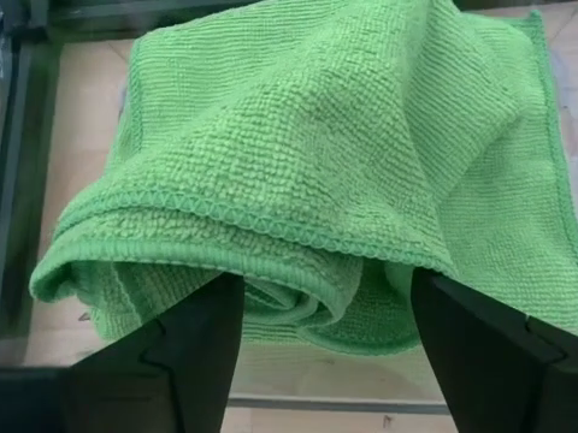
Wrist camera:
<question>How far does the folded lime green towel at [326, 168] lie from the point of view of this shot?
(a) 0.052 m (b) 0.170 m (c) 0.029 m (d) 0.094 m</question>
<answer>(d)</answer>
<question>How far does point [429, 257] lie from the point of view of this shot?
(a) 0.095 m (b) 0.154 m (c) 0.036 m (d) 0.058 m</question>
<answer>(a)</answer>
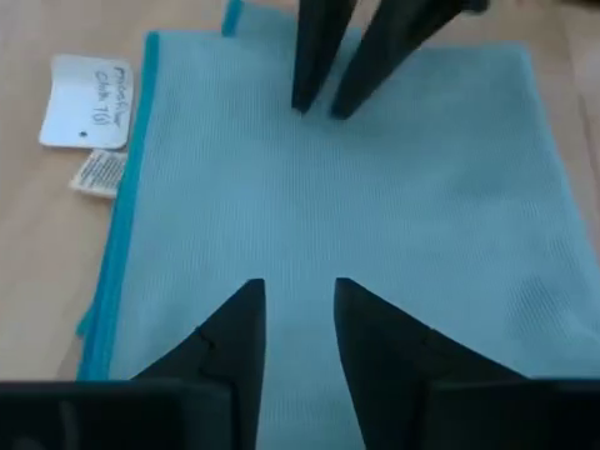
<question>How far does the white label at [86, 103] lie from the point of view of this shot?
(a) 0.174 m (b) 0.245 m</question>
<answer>(a)</answer>
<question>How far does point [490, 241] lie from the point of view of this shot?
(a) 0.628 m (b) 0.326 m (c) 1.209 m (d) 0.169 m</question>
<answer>(d)</answer>
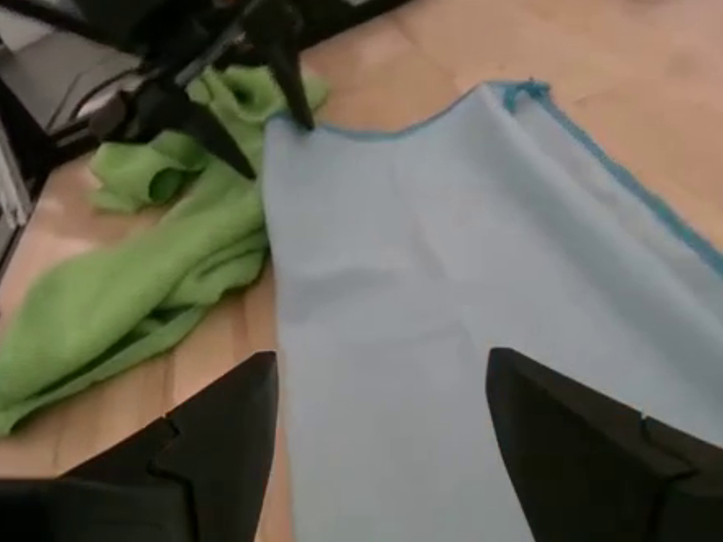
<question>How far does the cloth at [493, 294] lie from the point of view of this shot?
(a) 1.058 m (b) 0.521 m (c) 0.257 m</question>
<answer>(c)</answer>
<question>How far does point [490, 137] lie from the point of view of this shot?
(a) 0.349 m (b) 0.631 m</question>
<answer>(a)</answer>
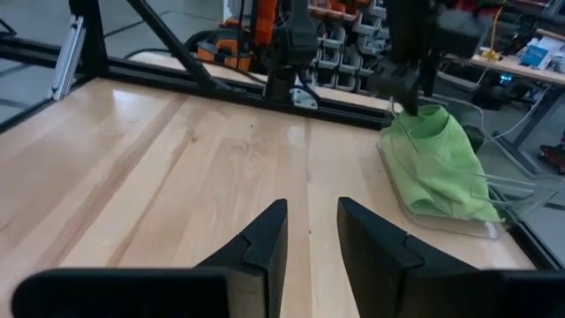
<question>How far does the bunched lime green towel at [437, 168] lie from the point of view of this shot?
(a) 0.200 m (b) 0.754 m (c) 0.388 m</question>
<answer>(c)</answer>
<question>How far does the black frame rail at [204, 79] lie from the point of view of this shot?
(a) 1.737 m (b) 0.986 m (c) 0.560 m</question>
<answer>(c)</answer>
